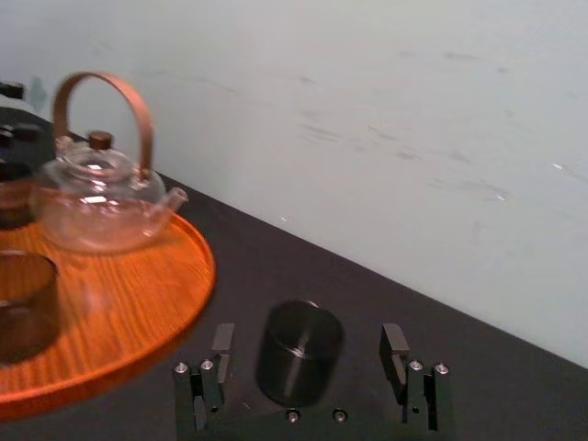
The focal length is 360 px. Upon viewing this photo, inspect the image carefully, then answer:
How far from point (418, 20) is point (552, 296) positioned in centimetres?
37.2

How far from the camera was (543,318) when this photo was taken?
0.454m

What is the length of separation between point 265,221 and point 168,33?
0.343m

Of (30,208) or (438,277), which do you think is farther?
(438,277)

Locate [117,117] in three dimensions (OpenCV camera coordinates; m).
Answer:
(-0.341, -0.208, 0.685)

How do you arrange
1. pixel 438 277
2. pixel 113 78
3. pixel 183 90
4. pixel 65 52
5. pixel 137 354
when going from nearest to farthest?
pixel 137 354 < pixel 113 78 < pixel 438 277 < pixel 183 90 < pixel 65 52

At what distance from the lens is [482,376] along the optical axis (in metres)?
0.381

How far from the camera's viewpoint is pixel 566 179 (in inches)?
15.83

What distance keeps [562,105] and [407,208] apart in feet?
0.660

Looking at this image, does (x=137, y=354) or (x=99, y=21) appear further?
(x=99, y=21)

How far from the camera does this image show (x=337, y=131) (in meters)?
0.502

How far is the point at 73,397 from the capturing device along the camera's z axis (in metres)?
0.255

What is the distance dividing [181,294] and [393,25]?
39.9cm

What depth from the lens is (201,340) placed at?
338mm

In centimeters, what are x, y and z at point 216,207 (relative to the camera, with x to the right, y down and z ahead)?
(-13.2, -3.2, 60.0)

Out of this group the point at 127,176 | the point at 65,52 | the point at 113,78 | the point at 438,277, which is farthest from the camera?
the point at 65,52

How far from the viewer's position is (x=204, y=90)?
0.579 m

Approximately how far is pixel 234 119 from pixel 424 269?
364 mm

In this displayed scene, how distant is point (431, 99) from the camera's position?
439mm

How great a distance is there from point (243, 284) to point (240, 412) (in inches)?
6.61

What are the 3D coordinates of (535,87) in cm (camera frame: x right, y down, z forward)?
(26.0, -15.1, 39.0)

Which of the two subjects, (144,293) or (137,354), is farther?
(144,293)

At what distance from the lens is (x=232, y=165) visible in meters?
0.596
